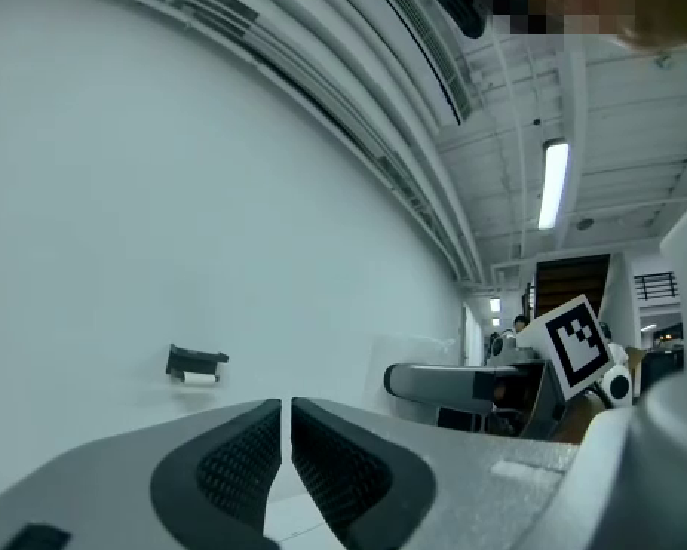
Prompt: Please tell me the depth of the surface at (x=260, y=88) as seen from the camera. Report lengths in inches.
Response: About 40.8 inches.

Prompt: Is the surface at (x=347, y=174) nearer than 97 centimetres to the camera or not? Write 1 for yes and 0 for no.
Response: 0

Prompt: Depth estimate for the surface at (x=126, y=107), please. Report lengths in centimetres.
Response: Roughly 47.4 centimetres from the viewpoint.

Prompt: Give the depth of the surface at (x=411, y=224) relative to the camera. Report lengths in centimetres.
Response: Its depth is about 256.4 centimetres.

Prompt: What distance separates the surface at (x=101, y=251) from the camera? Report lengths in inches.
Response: Around 16.5 inches.

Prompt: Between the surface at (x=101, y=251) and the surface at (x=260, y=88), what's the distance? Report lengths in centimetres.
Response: Best guess: 123.2 centimetres.

